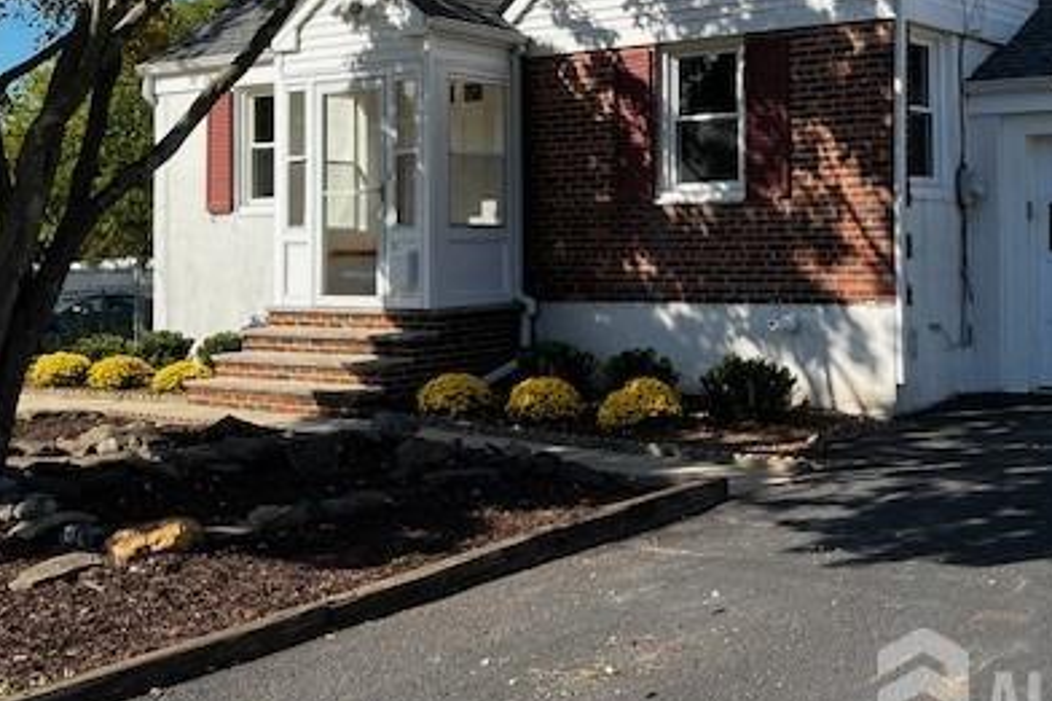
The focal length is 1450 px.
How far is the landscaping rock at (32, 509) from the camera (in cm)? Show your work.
Edge pixels: (12, 515), (55, 499)
Real size ≈ 25.4 cm
Size in pixels = √((55 − 12)² + (515 − 499)²) = 46 px
Depth = focal length × real size ÷ size in pixels = 1450 × 25.4 ÷ 46 = 800.7 cm
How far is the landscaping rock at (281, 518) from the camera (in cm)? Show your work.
Edge pixels: (246, 520), (309, 513)
Real size ≈ 35.7 cm
Size in pixels = √((309 − 246)² + (520 − 513)²) = 63 px
Depth = focal length × real size ÷ size in pixels = 1450 × 35.7 ÷ 63 = 821.7 cm
